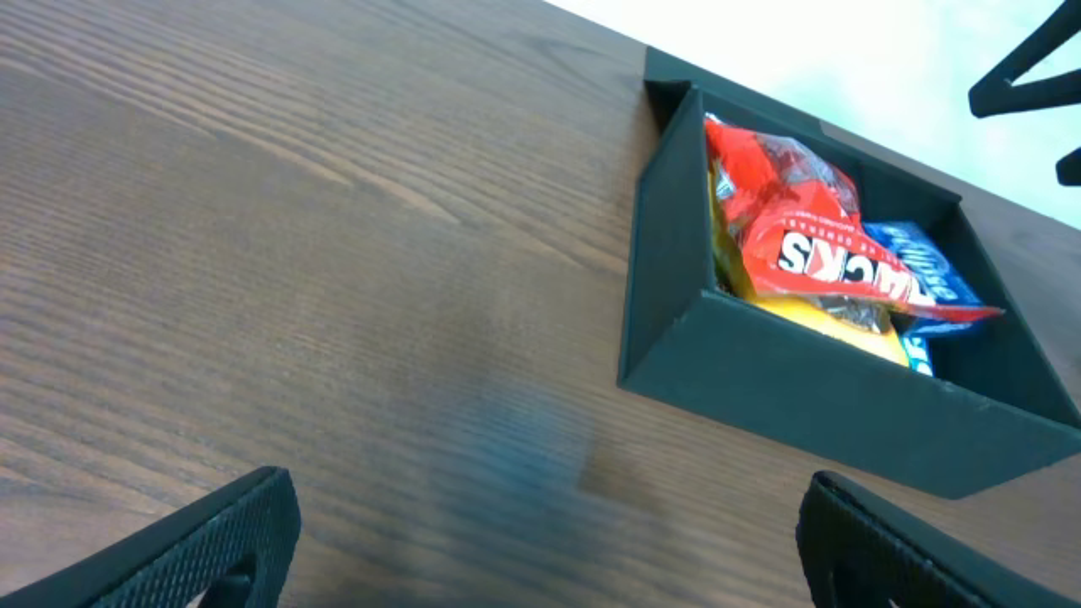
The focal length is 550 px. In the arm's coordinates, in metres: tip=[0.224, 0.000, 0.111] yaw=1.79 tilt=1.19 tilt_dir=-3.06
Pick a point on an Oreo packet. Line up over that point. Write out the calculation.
Oreo packet: at (899, 235)
Spot straight below the gripper: below the picture
Gap right in the picture ≈ 0.249 m
Gap up in the picture ≈ 0.218 m
Picture right, in the arm's axes = (cos(yaw), sin(yaw)) = (cos(1.79), sin(1.79)) = (-0.217, 0.976)
Picture up, in the arm's axes = (-sin(yaw), cos(yaw)) = (-0.976, -0.217)
Move = gap right × picture right + gap up × picture up = 0.249 × (-0.217, 0.976) + 0.218 × (-0.976, -0.217) = (-0.267, 0.196) m
Goal = tip + move = (0.224, 0.000) + (-0.267, 0.196) = (-0.043, 0.196) m
Length of the move = √((-0.267)² + 0.196²) = 0.331 m
Lined up already (within 0.02 m)? 0.331 ≥ 0.02, so no
